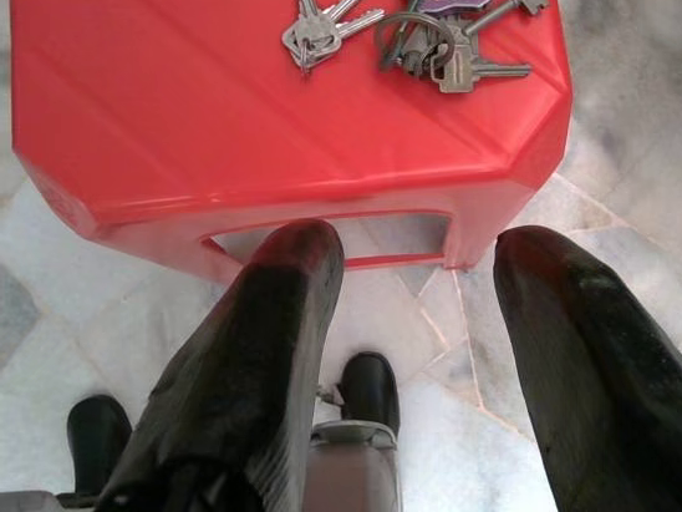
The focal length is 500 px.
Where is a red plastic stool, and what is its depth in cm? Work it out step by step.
Location: (161, 75)
Edges: (14, 97), (570, 97)
Span in the image = 570 - 14 = 556 px
Physical span ~ 25.8 cm
Depth = focal length * physical span / span in the image = 500 * 25.8 / 556 = 23.2 cm
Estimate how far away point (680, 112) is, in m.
0.701
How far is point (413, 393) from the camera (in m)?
0.631
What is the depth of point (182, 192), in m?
0.222
